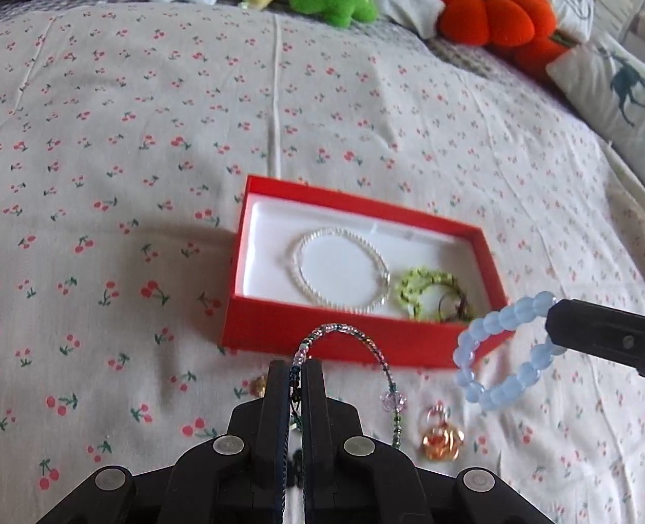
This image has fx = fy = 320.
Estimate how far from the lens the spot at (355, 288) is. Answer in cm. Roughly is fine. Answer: About 23 cm from the camera.
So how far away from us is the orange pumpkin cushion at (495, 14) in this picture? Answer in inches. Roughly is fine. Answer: The depth is 26 in.
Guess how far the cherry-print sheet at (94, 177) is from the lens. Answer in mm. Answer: About 261 mm from the camera.
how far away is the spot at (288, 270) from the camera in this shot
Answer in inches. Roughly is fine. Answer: Maybe 9 in.
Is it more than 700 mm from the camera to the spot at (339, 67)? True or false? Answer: False.
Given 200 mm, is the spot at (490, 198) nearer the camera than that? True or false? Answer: False.
